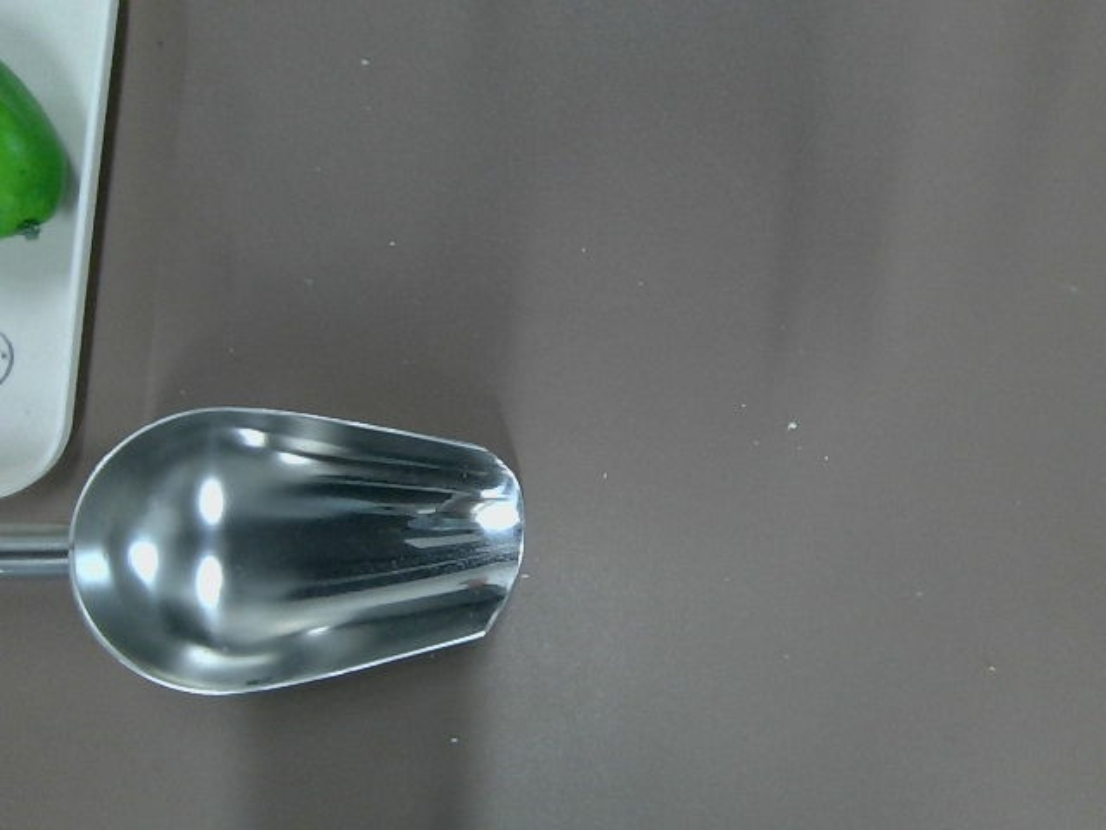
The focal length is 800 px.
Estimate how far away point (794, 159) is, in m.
0.285
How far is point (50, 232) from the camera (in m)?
0.293
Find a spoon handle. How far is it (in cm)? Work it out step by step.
Position in the image: (31, 552)
Edges: (34, 526), (34, 576)
Apparent span = 576 - 526 = 50 px
True span ≈ 1.7 cm
Depth = focal length · true span / apparent span = 800 · 1.7 / 50 = 27.2 cm
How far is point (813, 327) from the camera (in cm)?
29.1
